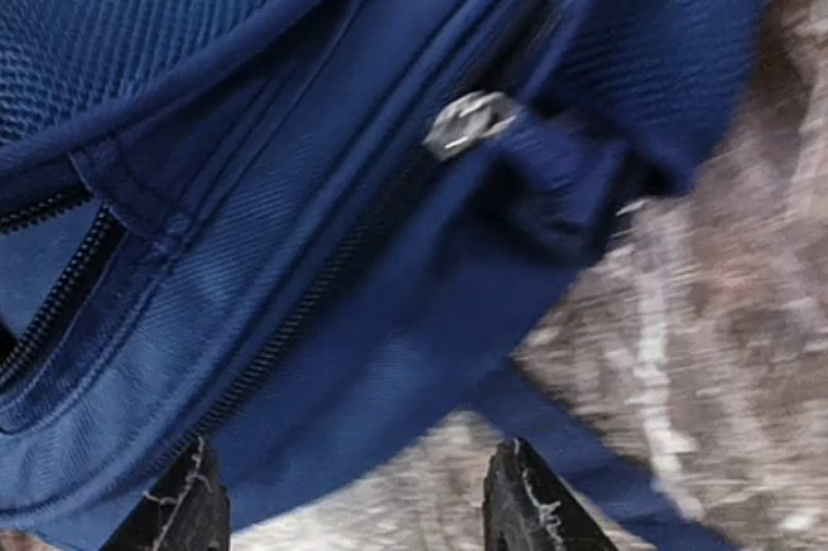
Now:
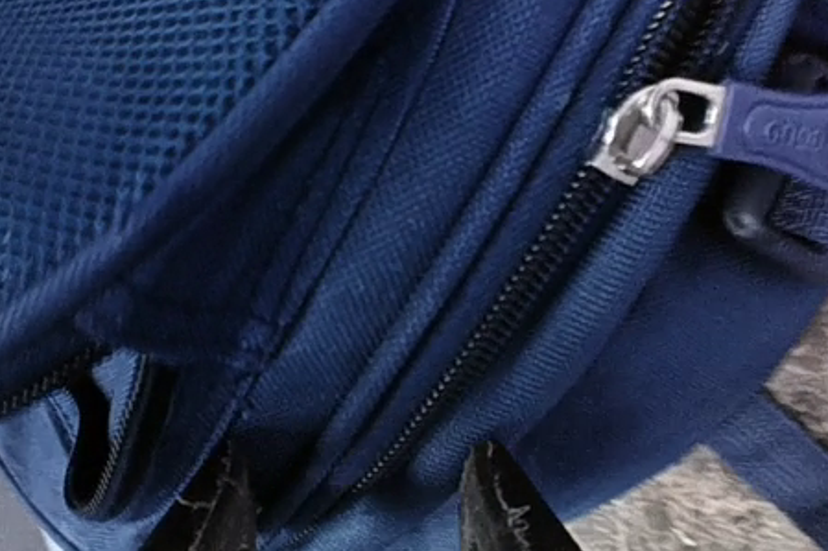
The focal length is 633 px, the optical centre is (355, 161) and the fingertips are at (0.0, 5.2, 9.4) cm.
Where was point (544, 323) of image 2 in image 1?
[376, 262]
